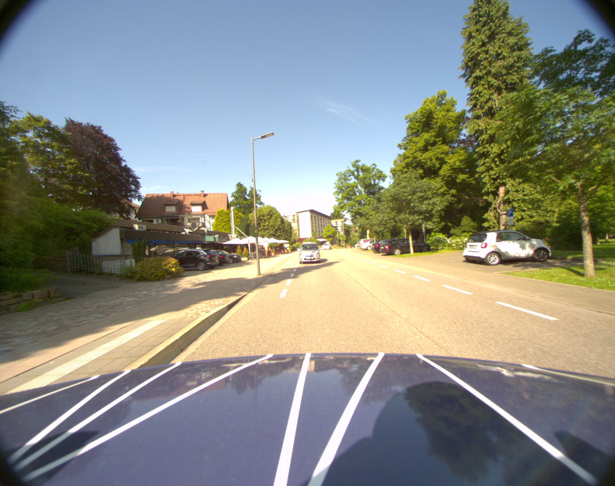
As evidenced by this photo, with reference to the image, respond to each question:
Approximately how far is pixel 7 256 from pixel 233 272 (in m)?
9.09

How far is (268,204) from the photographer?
49.4 meters

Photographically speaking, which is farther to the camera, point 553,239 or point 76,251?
point 553,239

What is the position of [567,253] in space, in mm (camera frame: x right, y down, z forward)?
(13189, 409, 11003)

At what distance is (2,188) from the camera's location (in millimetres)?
6346

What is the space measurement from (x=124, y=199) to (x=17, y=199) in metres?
49.9

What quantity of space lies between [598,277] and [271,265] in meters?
16.5

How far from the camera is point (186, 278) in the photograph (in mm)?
11669

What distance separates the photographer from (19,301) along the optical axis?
5769 mm

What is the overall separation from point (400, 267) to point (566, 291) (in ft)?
22.7

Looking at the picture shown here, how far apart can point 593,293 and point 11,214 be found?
53.1 ft

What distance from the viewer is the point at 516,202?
21777 mm

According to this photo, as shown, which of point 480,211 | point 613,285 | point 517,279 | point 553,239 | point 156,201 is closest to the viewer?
point 613,285

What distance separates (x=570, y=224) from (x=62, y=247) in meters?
26.8

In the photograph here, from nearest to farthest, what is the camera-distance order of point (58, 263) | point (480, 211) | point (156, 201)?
point (58, 263) < point (480, 211) < point (156, 201)

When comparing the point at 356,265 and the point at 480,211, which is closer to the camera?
the point at 356,265

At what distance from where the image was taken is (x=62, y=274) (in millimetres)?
10399

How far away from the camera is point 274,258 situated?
25.7 metres

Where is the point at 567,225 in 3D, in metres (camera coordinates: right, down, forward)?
(13.92, -1.05, 11.63)

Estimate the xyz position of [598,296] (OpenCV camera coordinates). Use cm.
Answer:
(683, 120, 509)

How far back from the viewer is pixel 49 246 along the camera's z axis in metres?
10.8

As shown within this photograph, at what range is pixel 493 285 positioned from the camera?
7.04 m

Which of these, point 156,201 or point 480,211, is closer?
point 480,211
